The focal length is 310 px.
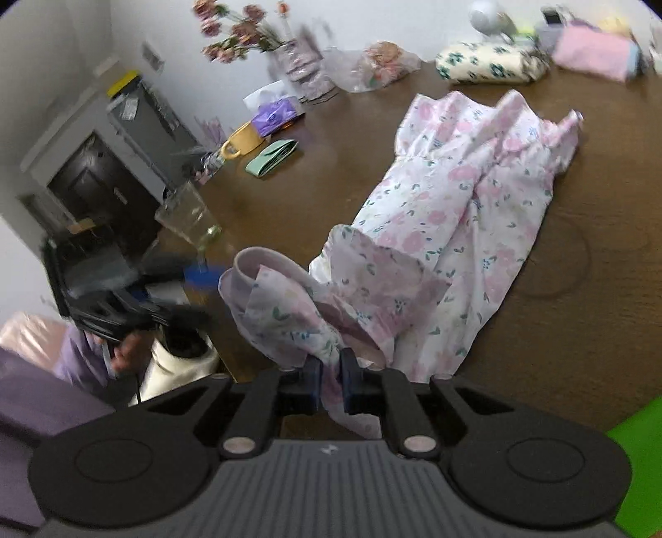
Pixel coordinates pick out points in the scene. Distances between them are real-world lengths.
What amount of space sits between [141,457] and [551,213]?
318 mm

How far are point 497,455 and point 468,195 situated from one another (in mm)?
234

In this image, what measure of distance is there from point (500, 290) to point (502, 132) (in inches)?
7.21

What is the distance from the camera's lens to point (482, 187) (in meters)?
0.24

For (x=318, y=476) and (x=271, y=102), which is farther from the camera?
(x=271, y=102)

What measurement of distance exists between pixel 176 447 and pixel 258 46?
1.23 m

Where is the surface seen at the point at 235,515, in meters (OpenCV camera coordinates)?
(-0.016, 0.037, 0.038)

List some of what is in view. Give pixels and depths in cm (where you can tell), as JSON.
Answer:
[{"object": "dress", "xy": [464, 207], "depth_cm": 23.7}, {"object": "mug", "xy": [242, 141]}]

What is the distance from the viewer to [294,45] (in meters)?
0.82

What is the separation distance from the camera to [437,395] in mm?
78

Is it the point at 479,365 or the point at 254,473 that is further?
the point at 479,365

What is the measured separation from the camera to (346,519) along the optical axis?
0.04m

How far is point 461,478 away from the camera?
0.04 meters

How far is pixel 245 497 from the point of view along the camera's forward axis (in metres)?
0.04

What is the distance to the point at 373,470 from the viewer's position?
50 millimetres

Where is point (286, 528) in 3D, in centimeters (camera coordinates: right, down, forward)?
(-0.8, 3.7, 3.6)

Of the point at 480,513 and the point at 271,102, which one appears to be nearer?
the point at 480,513

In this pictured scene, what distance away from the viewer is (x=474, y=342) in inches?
7.97
